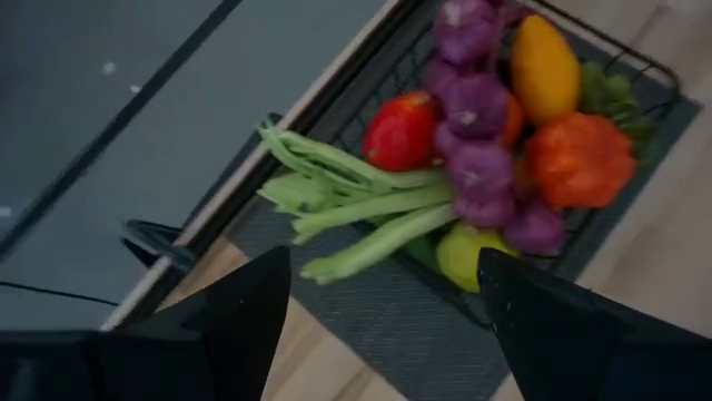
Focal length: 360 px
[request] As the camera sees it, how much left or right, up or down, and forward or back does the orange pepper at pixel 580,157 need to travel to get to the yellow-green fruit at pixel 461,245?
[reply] left 6.8 centimeters, then down 7.2 centimeters, then forward 6.9 centimeters
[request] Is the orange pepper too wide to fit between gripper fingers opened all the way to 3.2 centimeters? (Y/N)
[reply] Y
